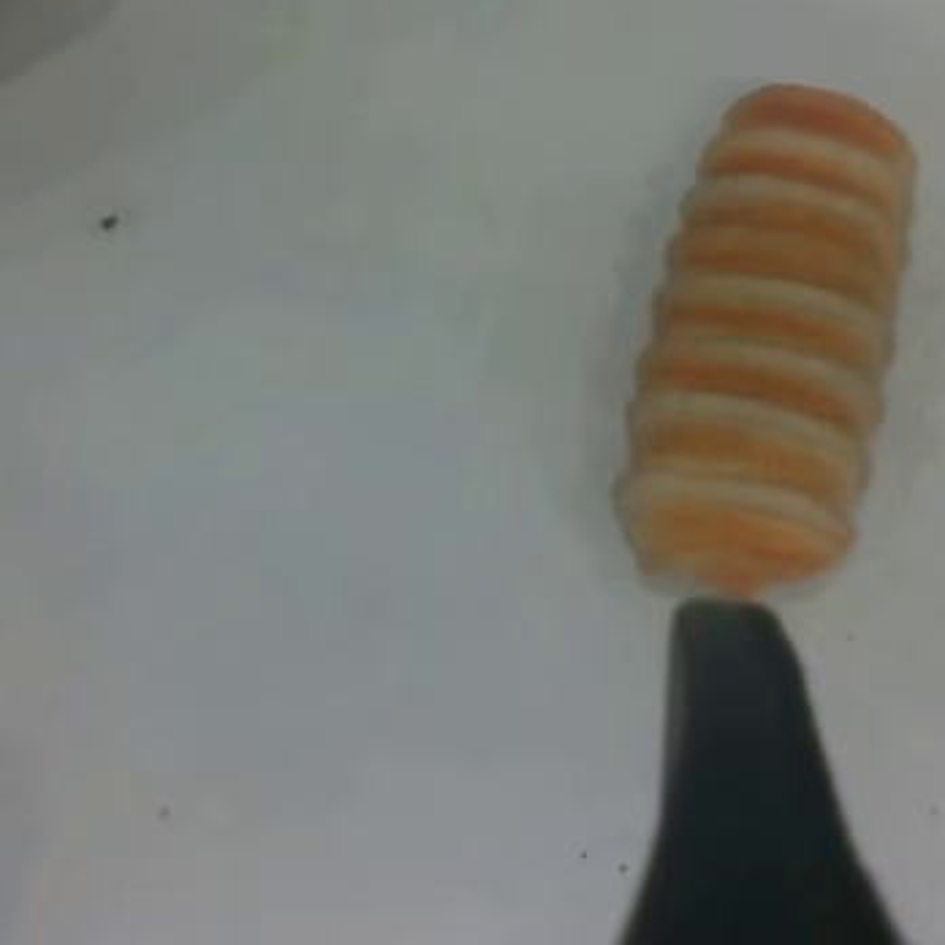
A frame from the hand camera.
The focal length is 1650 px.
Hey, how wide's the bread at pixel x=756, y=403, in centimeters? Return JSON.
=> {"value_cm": 6.1}
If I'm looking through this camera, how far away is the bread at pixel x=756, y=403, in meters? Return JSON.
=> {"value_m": 0.420}
